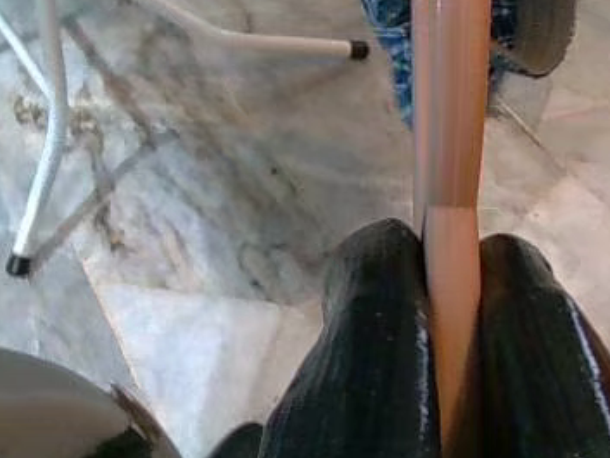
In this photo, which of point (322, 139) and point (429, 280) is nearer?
point (429, 280)

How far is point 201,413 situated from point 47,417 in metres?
0.465

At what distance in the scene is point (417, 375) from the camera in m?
0.063

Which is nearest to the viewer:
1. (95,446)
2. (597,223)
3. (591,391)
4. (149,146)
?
(591,391)

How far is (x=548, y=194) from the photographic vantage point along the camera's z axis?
2.945ft

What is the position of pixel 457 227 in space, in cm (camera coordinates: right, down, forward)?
(1.8, 0.0, 8.1)

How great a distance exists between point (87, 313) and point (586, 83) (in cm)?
75.8

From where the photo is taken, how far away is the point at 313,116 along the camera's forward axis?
104.8cm

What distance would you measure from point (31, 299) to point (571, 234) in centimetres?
73.1

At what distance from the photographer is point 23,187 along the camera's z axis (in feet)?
3.668

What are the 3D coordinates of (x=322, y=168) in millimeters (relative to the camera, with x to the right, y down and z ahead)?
(26, -85, 1000)

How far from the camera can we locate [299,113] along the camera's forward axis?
105.8cm

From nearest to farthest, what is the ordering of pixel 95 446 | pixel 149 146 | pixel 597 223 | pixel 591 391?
pixel 591 391
pixel 95 446
pixel 597 223
pixel 149 146

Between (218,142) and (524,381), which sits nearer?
(524,381)

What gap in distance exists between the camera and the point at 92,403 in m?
0.466

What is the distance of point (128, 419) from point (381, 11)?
444 millimetres

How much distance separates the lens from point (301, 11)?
115.1 cm

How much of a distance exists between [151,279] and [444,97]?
36.83 inches

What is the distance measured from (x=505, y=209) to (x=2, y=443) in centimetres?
67.5

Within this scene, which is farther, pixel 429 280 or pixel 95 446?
pixel 95 446

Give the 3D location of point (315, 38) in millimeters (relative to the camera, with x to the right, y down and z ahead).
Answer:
(17, -275, 1036)

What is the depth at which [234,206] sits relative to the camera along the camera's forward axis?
3.308 feet

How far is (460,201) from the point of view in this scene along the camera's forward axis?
0.268ft
